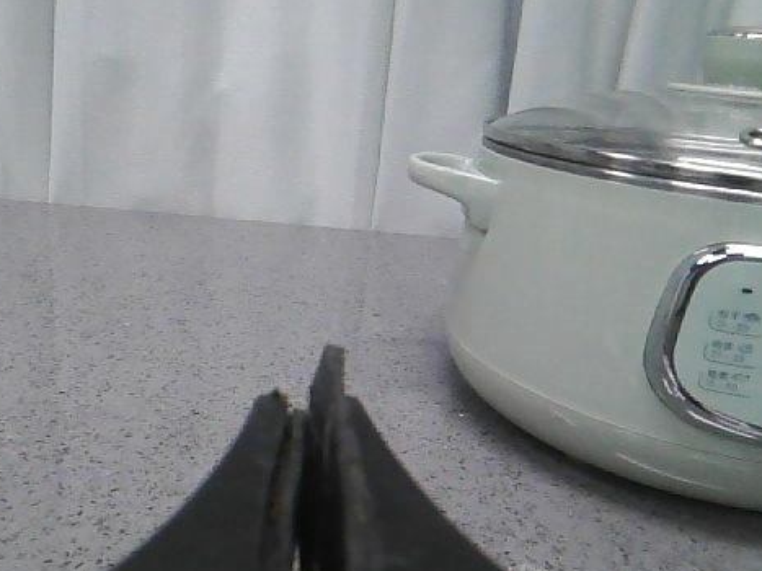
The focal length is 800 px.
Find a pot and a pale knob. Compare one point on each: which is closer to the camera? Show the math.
Pot: at (660, 307), depth ≈ 30.3 cm
Pale knob: at (756, 57), depth ≈ 36.5 cm
Compare the depths: 30.3 < 36.5
Closer: pot
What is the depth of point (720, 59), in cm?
37.5
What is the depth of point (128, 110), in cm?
75.3
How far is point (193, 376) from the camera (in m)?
0.420
